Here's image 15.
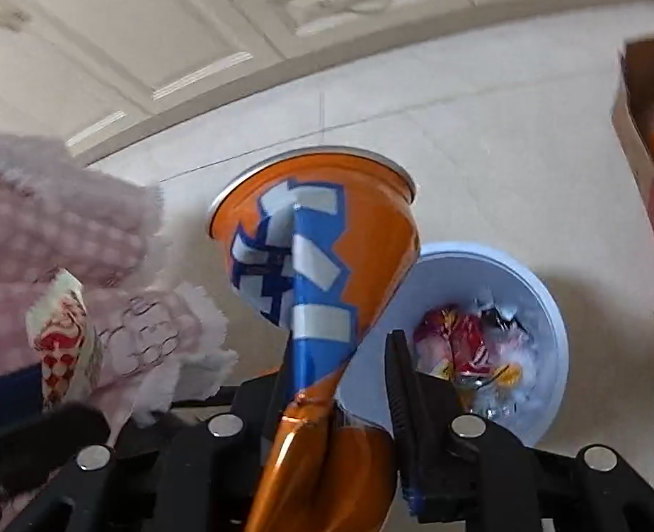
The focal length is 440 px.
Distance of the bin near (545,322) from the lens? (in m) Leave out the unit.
0.414
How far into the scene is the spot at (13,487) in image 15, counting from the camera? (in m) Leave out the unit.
0.084
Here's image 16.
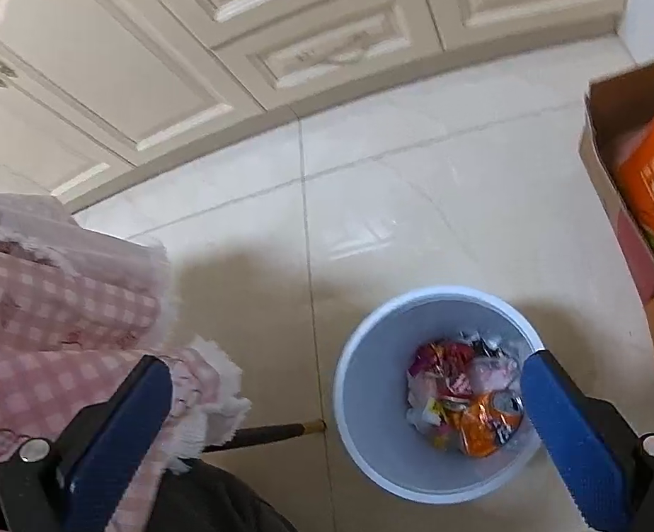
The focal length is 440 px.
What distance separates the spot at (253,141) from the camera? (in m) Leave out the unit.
1.021
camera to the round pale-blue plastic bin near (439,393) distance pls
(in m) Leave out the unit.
0.645
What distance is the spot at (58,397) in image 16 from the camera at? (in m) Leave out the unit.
0.270
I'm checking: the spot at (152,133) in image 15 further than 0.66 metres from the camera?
yes
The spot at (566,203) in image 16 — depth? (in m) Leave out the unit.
0.694
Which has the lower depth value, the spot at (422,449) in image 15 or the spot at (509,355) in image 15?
spot at (422,449) in image 15
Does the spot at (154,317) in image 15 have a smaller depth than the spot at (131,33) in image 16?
yes
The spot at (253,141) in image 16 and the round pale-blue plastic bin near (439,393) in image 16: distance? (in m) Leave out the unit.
0.718
